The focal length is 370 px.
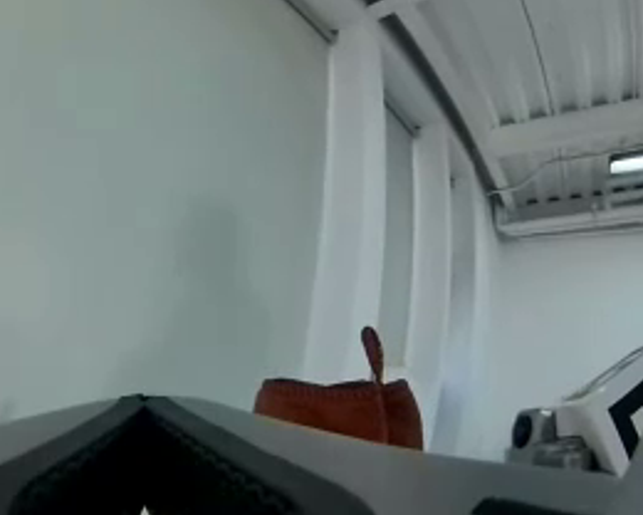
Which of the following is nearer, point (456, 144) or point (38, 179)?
point (38, 179)

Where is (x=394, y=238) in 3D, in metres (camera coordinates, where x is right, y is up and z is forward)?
(0.414, 0.102, 2.286)

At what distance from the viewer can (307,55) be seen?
1608mm

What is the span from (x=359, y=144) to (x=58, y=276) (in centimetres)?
132.2

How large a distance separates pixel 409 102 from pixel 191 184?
1.960 metres

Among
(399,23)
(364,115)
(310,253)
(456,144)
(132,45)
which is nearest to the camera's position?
(132,45)

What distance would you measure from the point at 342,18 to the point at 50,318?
1880 millimetres

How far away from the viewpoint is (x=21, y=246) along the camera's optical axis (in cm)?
56.4

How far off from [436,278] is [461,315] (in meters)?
0.894

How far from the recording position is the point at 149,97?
2.808ft

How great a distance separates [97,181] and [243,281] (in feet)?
1.788

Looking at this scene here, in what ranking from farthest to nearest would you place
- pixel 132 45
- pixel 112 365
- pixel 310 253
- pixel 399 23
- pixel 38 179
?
1. pixel 399 23
2. pixel 310 253
3. pixel 132 45
4. pixel 112 365
5. pixel 38 179

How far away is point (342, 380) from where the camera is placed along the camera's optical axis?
4.570 feet

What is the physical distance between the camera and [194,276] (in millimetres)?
965

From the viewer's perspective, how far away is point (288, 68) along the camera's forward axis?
144.9cm

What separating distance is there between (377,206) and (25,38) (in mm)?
1405

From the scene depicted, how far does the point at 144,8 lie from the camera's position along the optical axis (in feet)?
2.802

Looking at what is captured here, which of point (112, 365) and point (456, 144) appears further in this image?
point (456, 144)

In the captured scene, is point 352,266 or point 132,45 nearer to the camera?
point 132,45

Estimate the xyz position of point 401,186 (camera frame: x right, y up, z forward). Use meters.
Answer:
(0.506, 0.424, 2.462)

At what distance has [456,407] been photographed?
118.66 inches

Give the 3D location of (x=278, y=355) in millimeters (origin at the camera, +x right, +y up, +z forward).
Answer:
(-131, -328, 1274)

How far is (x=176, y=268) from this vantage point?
0.915 metres
